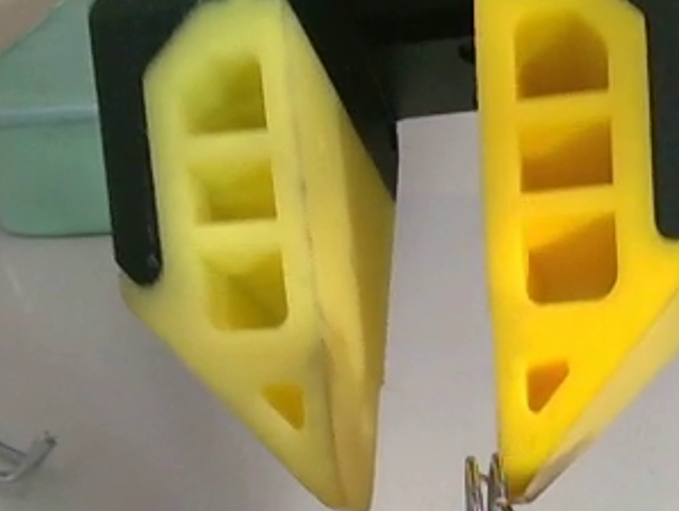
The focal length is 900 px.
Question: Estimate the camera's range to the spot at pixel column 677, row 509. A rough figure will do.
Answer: 13 inches

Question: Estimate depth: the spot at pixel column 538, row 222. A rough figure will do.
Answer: 4 inches

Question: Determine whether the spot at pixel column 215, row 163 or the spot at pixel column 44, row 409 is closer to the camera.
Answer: the spot at pixel column 215, row 163

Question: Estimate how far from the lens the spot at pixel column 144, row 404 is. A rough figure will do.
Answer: 17 inches

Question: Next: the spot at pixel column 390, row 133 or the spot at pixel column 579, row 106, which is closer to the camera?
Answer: the spot at pixel column 579, row 106

